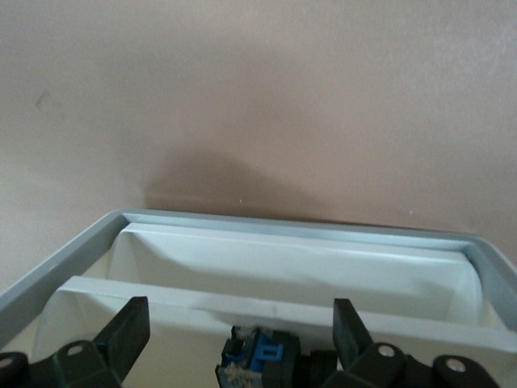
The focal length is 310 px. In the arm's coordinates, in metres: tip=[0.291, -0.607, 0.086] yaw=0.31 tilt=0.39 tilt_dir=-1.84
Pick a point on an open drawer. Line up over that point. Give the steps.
Open drawer: pixel (299, 233)
Going straight down, the gripper lands at: (242, 311)
Gap right in the picture ≈ 0.021 m
Gap up in the picture ≈ 0.007 m
Picture right, in the arm's axes = (cos(yaw), sin(yaw)) = (cos(0.31), sin(0.31)) = (0.952, 0.305)
Picture up, in the arm's axes = (-sin(yaw), cos(yaw)) = (-0.305, 0.952)
Move = gap right × picture right + gap up × picture up = 0.021 × (0.952, 0.305) + 0.007 × (-0.305, 0.952) = (0.018, 0.013) m
Target = tip + move = (0.291, -0.607) + (0.018, 0.013) = (0.309, -0.594) m
Length of the move = √(0.018² + 0.013²) = 0.022 m
Lined up already (within 0.02 m)? 0.022 ≥ 0.02, so no
